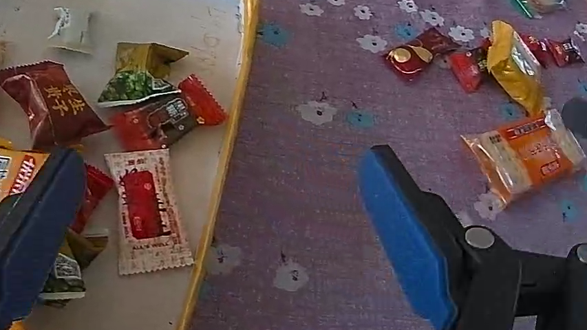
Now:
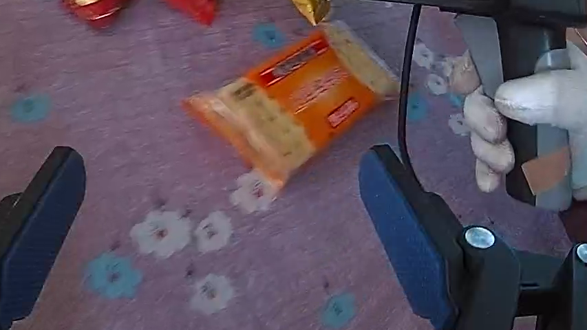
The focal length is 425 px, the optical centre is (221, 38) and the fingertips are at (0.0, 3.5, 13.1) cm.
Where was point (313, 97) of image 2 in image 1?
[534, 153]
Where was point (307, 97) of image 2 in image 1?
[531, 152]
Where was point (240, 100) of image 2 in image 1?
[493, 143]
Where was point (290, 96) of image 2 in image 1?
[521, 149]
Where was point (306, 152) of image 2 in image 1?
[526, 185]
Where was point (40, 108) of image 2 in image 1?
[366, 120]
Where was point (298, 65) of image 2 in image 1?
[528, 131]
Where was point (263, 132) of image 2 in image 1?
[504, 166]
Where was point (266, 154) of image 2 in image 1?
[504, 180]
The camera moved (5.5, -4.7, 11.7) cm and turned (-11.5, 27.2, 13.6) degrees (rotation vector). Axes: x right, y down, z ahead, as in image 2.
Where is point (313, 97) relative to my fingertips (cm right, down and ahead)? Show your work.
Same point in image 1: (534, 153)
Lens distortion: too large to triangulate
Estimated depth ≈ 22.5 cm
Right of the camera ≈ 5.0 cm
Down from the camera ≈ 3.2 cm
From the fingertips = (right, down, depth) - fingertips = (5.0, 3.2, 22.5) - (0.0, 3.5, 13.1) = (5.0, -0.3, 9.4) cm
Between the fingers? no
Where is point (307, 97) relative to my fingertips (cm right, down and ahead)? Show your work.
Same point in image 1: (531, 152)
Lens distortion: too large to triangulate
Estimated depth ≈ 22.4 cm
Right of the camera = (x - centre x) · depth / focal length = (307 - 221) · 22.4 / 425 = 4.5 cm
Down from the camera = (y - centre y) · depth / focal length = (97 - 38) · 22.4 / 425 = 3.1 cm
From the fingertips = (right, down, depth) - fingertips = (4.5, 3.1, 22.4) - (0.0, 3.5, 13.1) = (4.5, -0.4, 9.3) cm
Between the fingers? no
